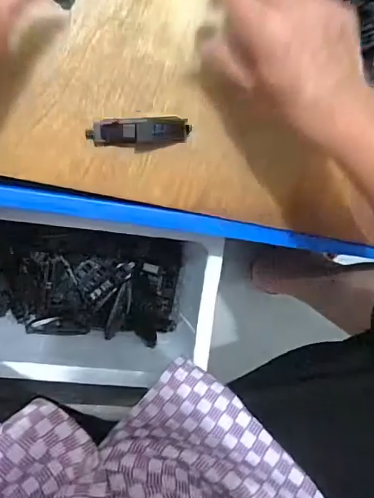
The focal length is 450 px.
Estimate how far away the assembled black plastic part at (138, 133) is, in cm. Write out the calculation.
Opposite edges: (85, 137), (191, 131)
Actual size ≈ 8.6 cm
Apparent size = sqrt((191 - 85)^2 + (137 - 131)^2) = 106 px
Distance = focal length * actual size / apparent size = 450 * 8.6 / 106 = 36.5 cm
